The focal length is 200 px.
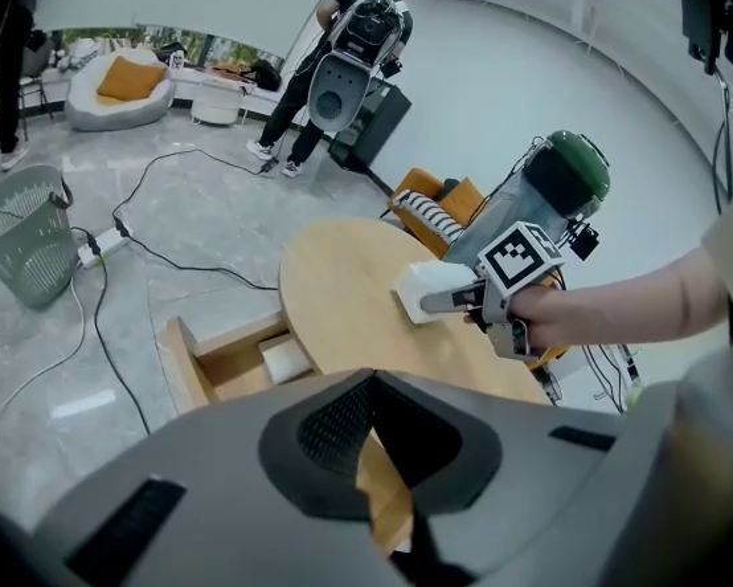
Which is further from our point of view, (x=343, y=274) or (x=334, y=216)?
(x=334, y=216)

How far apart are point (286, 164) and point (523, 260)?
1.757 metres

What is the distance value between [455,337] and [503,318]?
7.48 inches

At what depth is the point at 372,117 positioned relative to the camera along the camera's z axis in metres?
1.627

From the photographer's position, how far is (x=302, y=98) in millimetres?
965

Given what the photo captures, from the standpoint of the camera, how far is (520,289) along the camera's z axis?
190 mm

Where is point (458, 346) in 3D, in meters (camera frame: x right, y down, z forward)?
(0.181, 0.107, 0.371)

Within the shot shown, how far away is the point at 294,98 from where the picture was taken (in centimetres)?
94.8

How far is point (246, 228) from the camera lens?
32.19 inches

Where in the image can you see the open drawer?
(181, 362)

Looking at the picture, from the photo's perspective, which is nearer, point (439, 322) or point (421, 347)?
point (421, 347)

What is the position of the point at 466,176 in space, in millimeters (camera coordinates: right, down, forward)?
(978, -1129, 1634)

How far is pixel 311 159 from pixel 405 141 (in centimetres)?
109.6

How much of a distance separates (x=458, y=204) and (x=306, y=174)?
1338 mm

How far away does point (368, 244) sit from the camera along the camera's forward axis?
40.9 cm

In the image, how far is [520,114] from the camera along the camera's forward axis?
111.7 cm

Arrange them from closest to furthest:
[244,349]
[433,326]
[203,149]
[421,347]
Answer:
1. [244,349]
2. [421,347]
3. [433,326]
4. [203,149]

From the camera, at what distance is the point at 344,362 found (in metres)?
0.230
